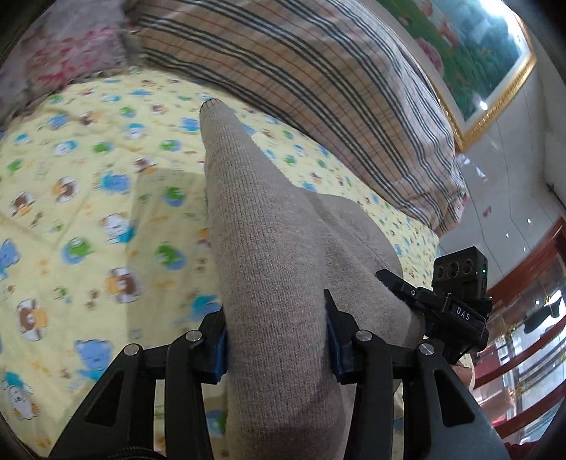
Q: Can you measure the surface at (151, 245) to the surface at (320, 91)?
A: 43.8 cm
Q: Camera distance of the surface at (172, 314)?
A: 15.0 cm
Q: I'm trying to figure out how much farther back the surface at (151, 245) is than the surface at (104, 246). Any idea?
A: 3.2 cm
Q: For the surface at (276, 309) and the surface at (280, 66), which is farther from the camera?
A: the surface at (280, 66)
Q: Is it the surface at (360, 132) or the surface at (320, 91) that's closer to the camera?
A: the surface at (320, 91)
Q: How much distance lies between the surface at (104, 246) and the surface at (360, 132), point to point?
A: 55.0 cm
Q: From the surface at (280, 66), how far is the surface at (172, 314)?
A: 44.9 cm
